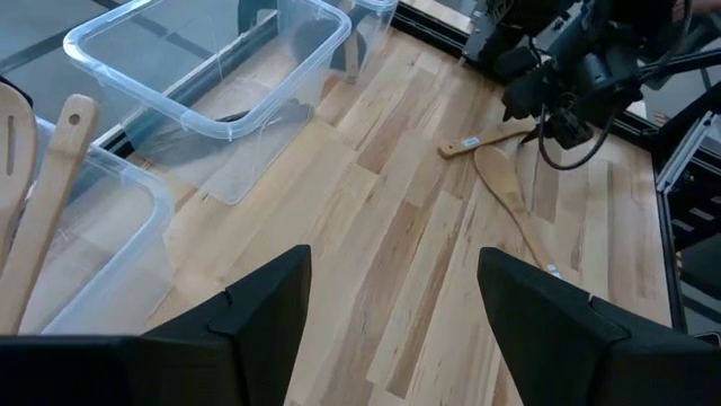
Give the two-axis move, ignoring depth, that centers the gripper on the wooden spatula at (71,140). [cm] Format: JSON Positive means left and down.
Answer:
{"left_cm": 21.7, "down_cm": -1.2}
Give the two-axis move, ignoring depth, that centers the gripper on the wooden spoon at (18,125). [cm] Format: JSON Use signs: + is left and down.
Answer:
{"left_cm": 25.4, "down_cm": -2.1}
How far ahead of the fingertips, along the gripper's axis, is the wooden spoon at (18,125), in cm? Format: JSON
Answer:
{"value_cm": 16.2}
